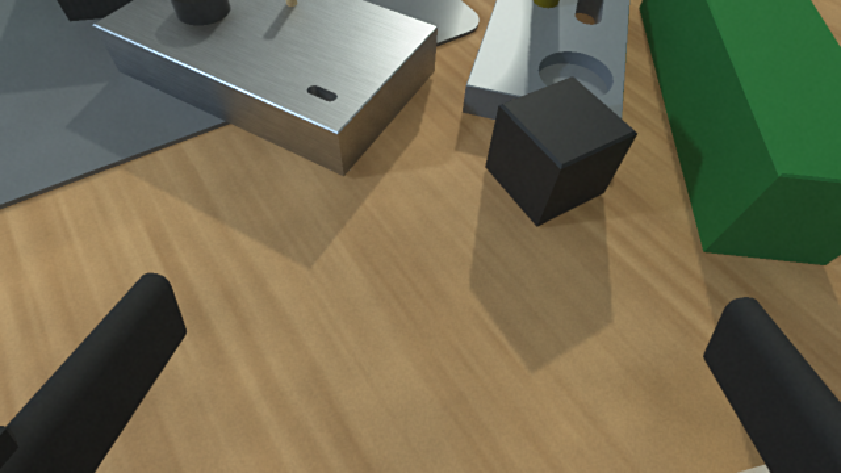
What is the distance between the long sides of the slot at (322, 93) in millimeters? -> 6
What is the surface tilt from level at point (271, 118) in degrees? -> 90
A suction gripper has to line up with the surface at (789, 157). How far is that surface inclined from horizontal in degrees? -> 0
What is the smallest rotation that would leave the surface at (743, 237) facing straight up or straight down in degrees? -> 90
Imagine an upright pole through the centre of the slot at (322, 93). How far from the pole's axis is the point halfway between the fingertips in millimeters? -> 124
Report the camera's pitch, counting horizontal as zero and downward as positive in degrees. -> 56
